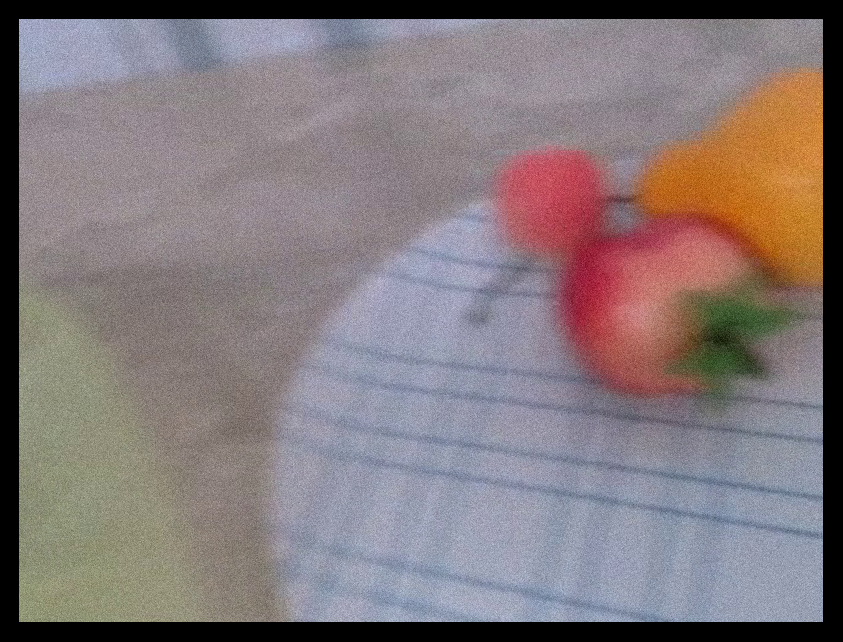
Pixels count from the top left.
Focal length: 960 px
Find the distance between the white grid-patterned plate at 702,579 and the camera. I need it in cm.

27.9 cm

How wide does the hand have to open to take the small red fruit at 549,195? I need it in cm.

3.8 cm

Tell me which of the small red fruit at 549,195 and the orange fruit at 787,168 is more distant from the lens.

The small red fruit

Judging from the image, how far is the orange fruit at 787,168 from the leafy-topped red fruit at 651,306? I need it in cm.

5.8 cm

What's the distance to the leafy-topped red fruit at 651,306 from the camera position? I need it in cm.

28.1 cm

